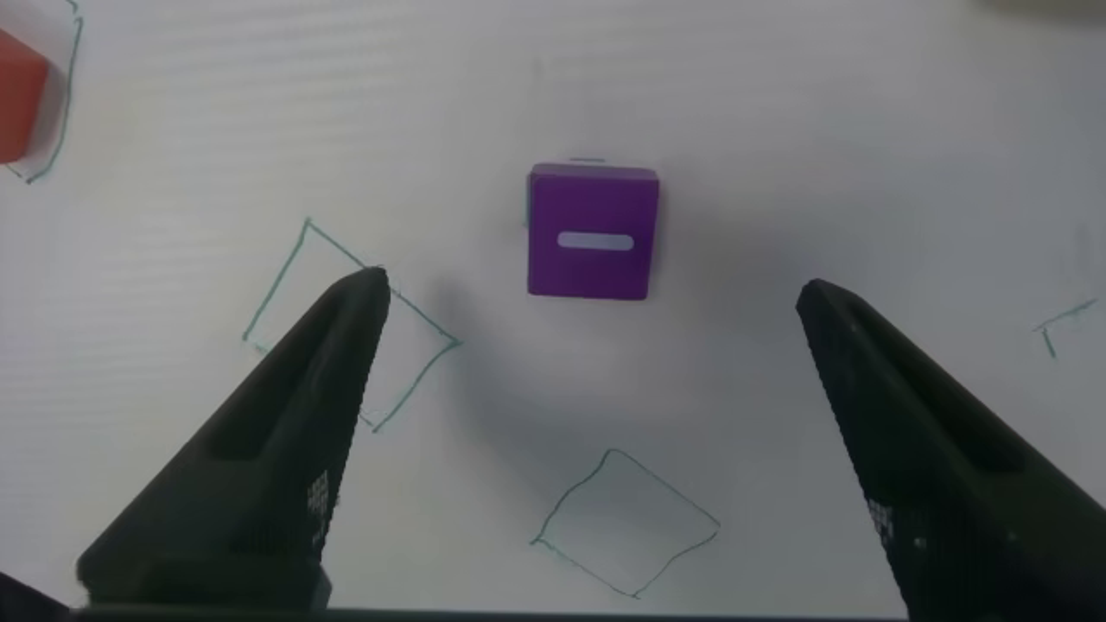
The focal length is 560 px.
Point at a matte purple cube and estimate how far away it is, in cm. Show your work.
Pixel: (593, 254)
Opposite edges: (530, 228), (654, 235)
Apparent size = √((654 − 530)² + (235 − 228)²) = 124 px
Physical size ≈ 2.9 cm
Distance = focal length × physical size ÷ apparent size = 560 × 2.9 ÷ 124 = 13.1 cm
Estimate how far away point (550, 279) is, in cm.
13.8
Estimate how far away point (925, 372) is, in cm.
9.3
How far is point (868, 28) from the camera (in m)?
0.12
